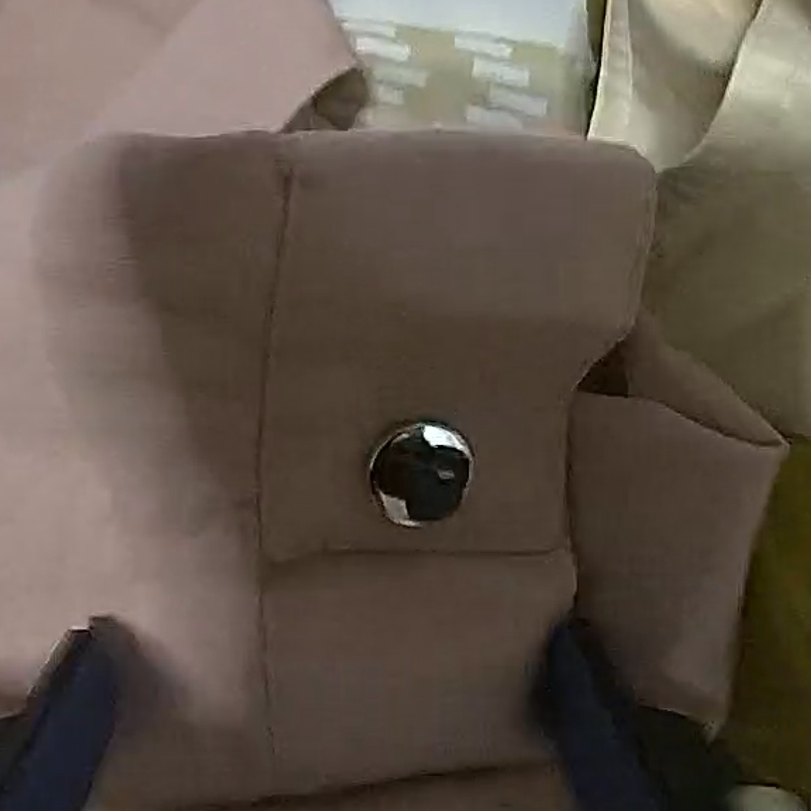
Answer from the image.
open gripper how much for the metal snap button in m? Use a full sentence. -> The breadth of the metal snap button is about 0.013 metres.
Work out how far the metal snap button is from the camera's viewpoint. [m] Use a full sentence. -> The metal snap button lies at roughly 0.108 metres from the camera.
